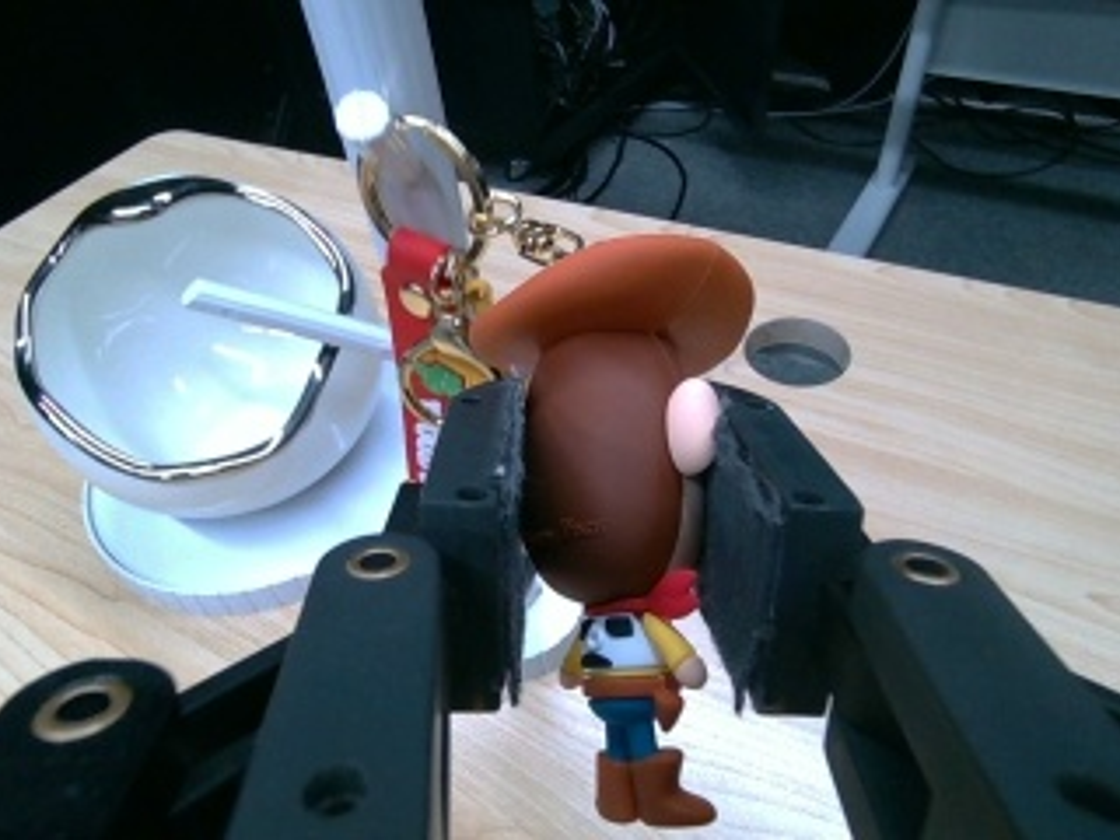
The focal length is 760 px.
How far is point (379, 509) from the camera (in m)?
0.313
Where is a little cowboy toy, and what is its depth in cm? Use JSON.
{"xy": [624, 320], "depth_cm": 10.4}
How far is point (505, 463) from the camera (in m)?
0.084
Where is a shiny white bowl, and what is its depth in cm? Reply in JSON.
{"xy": [204, 411], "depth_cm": 33.9}
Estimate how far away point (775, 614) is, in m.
0.077
